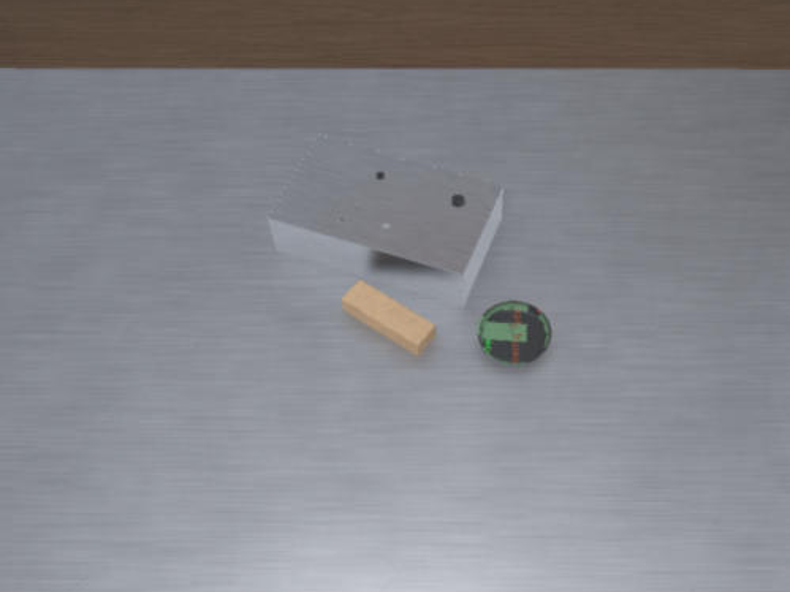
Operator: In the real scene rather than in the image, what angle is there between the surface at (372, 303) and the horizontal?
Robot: Approx. 0°
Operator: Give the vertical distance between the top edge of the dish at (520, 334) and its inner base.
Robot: Approx. 7 millimeters
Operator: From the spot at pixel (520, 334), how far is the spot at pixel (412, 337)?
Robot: Approx. 78 millimeters
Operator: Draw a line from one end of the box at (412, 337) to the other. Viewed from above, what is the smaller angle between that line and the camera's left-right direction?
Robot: Approx. 38°
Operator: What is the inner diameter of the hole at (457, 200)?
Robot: Approx. 12 millimeters
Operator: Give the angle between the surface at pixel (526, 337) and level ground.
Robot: Approx. 0°
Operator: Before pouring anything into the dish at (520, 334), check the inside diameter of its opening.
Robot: Approx. 50 millimeters
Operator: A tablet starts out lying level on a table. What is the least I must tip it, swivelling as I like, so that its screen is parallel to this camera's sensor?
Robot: Approx. 35°
